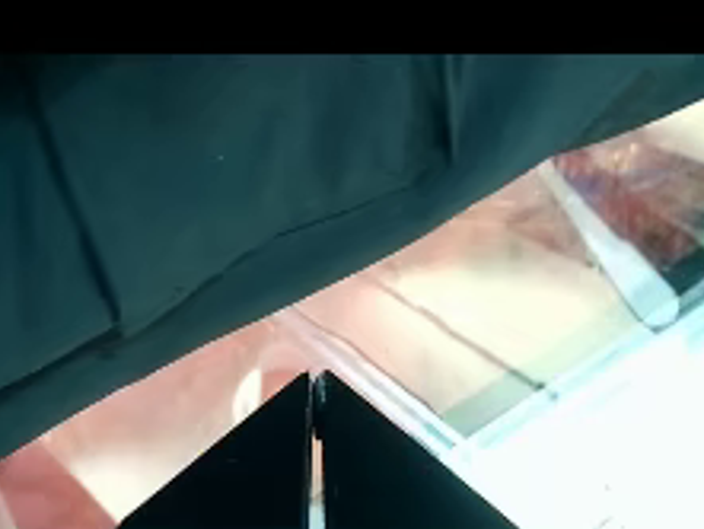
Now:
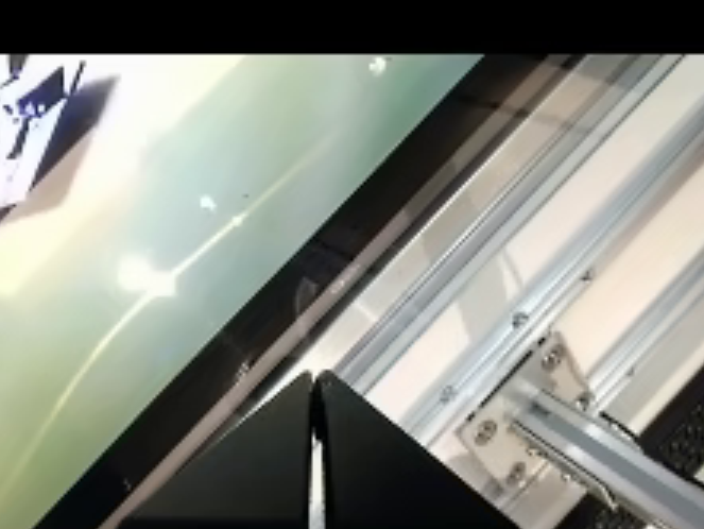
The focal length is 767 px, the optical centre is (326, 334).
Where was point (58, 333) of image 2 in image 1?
[439, 368]
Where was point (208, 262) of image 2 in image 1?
[546, 351]
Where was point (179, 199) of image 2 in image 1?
[562, 290]
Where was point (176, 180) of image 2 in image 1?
[569, 273]
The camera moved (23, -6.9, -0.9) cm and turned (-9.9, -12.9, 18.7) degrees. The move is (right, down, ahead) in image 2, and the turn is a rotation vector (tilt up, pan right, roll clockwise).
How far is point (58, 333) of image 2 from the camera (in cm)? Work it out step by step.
Match in image 1: (439, 368)
Lens distortion: small
Corrected for the turn = (439, 368) rotated by (9.9, 12.9, -18.7) degrees = (607, 164)
Disparity in x = 607 - 58 = 549 px
Pixels from centre = 607 - 326 = 281 px
Depth = (focal length · move right - pixels from centre · move ahead) / disparity = (767 · 23 - 281 · (-0.9)) / 549 = (17641 - (-252.9)) / 549 = 17893.9 / 549 = 32.6 cm
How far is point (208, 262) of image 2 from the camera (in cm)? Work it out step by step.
Match in image 1: (546, 351)
Lens distortion: small
Corrected for the turn = (546, 351) rotated by (9.9, 12.9, -18.7) degrees = (723, 104)
Disparity in x = 723 - 208 = 515 px
Pixels from centre = 723 - 326 = 397 px
Depth = (focal length · move right - pixels from centre · move ahead) / disparity = (767 · 23 - 397 · (-0.9)) / 515 = (17641 - (-357.3)) / 515 = 17998.3 / 515 = 34.9 cm
